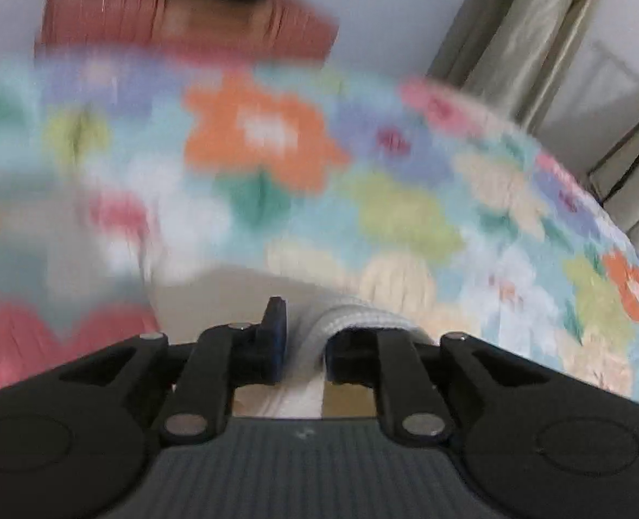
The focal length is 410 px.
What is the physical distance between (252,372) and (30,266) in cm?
16.7

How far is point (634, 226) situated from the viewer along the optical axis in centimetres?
75.5

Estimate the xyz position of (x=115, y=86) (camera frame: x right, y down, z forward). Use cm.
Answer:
(-18.0, -15.0, 30.4)

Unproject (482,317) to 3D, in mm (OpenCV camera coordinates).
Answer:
(127, 47, 301)

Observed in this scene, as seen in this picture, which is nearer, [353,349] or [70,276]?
[353,349]

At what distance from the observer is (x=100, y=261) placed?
0.201 metres

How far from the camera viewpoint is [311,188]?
31.9 centimetres

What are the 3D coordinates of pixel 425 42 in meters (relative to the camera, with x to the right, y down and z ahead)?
(0.335, -0.660, 1.101)

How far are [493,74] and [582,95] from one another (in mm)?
423

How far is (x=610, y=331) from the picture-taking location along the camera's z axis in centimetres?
38.3

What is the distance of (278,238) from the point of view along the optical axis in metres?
0.268

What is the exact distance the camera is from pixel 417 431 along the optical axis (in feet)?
0.211

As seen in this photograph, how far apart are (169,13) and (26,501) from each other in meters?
0.507

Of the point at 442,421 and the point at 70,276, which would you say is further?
the point at 70,276

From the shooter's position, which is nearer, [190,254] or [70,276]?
[70,276]

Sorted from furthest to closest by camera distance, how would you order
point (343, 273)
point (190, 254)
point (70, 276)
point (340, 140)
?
point (340, 140) → point (343, 273) → point (190, 254) → point (70, 276)

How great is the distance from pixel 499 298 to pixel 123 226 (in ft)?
0.967

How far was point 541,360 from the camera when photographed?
11.71 inches

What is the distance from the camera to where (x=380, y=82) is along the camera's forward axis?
1.821 feet

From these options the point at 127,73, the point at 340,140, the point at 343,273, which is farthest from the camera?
the point at 340,140

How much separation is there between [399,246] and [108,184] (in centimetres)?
21.7

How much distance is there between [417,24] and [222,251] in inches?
43.09

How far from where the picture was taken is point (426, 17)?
1020mm
